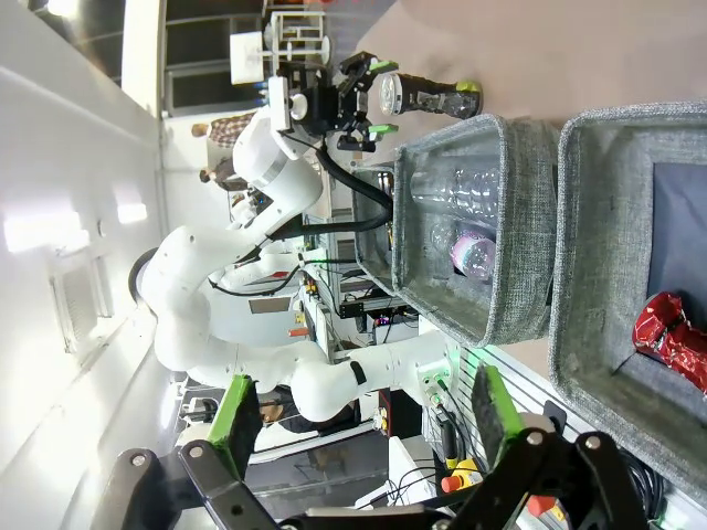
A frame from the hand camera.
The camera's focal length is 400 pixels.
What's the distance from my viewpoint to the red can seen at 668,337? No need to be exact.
8 inches
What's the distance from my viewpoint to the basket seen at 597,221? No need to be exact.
11 inches
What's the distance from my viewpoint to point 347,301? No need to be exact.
94 inches
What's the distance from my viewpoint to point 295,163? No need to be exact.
26 inches
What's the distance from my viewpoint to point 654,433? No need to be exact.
8 inches
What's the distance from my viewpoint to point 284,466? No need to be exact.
149 inches
